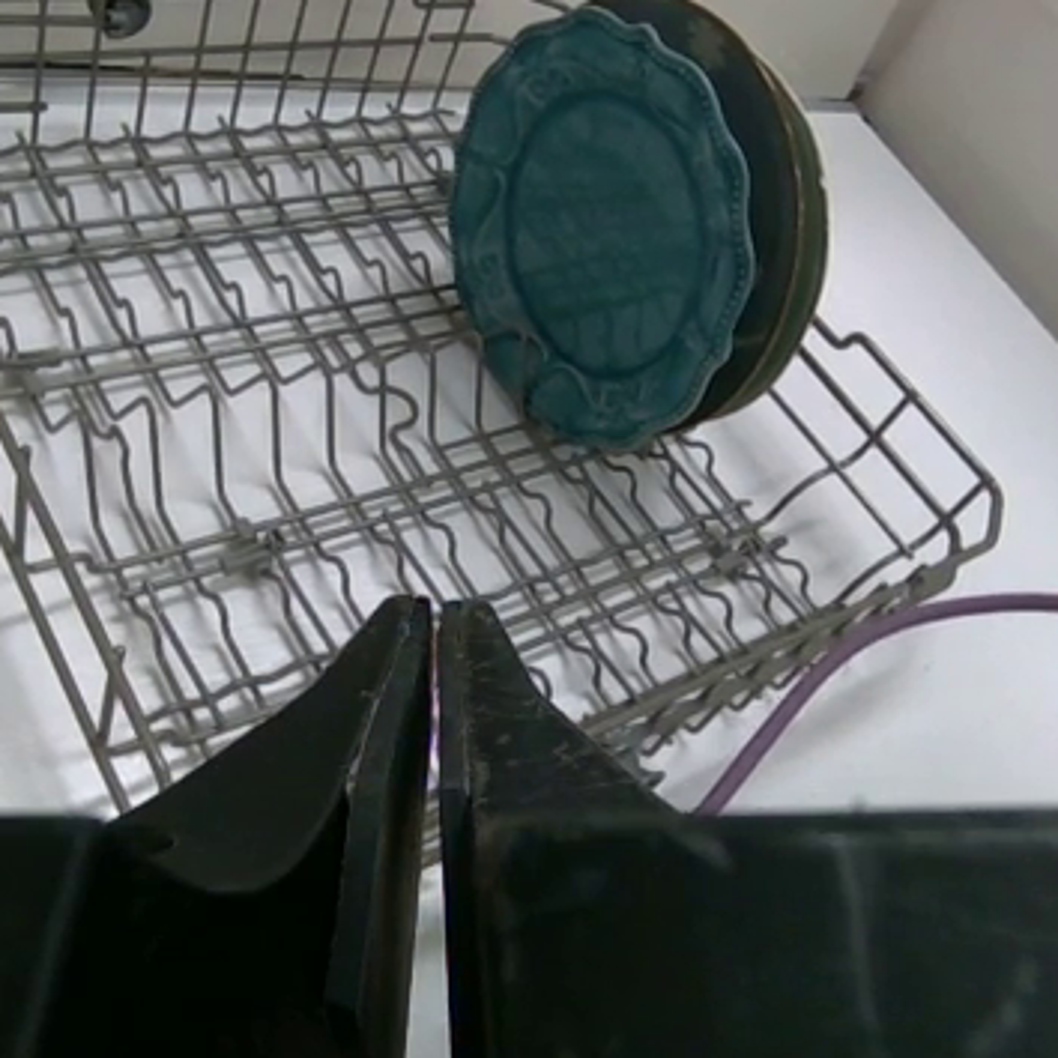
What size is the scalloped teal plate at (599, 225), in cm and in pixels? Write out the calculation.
Real span ≈ 20.4 cm
Edge pixels: (583, 7), (619, 451)
Span in pixels = √((619 − 583)² + (451 − 7)²) = 445 px
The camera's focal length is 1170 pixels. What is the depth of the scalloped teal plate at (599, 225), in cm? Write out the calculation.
Depth = focal length × real span ÷ span in pixels = 1170 × 20.4 ÷ 445 = 53.6 cm
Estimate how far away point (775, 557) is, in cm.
61.2
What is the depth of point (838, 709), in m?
0.569
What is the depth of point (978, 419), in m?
0.759
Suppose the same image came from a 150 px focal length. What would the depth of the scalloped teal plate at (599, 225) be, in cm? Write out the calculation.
Depth = focal length × real span ÷ span in pixels = 150 × 20.4 ÷ 445 = 6.9 cm
